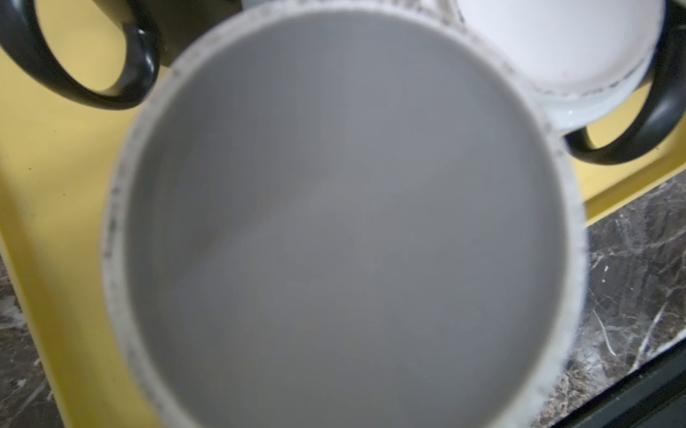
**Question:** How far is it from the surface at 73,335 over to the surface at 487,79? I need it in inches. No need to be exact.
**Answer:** About 8 in

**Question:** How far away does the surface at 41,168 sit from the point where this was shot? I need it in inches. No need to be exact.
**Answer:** About 6 in

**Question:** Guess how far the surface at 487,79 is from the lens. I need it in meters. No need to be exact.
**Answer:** About 0.05 m

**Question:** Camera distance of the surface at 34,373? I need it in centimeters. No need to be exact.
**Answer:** About 14 cm

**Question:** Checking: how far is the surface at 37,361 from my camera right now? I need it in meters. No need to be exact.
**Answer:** About 0.14 m

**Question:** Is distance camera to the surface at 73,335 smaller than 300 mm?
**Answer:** Yes

